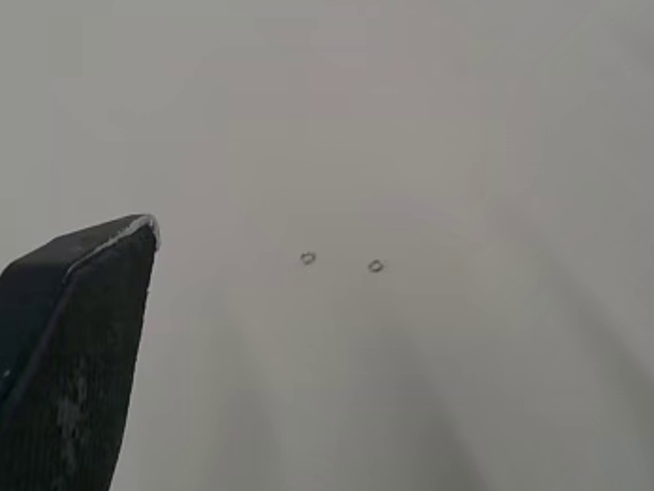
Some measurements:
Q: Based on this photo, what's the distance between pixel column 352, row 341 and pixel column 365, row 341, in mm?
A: roughly 3 mm
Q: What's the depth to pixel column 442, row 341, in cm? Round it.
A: roughly 15 cm
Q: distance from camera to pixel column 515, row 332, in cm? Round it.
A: roughly 15 cm
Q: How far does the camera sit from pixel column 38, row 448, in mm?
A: roughly 65 mm
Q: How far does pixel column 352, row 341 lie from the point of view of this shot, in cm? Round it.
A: roughly 15 cm
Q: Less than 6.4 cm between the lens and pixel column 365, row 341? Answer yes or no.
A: no
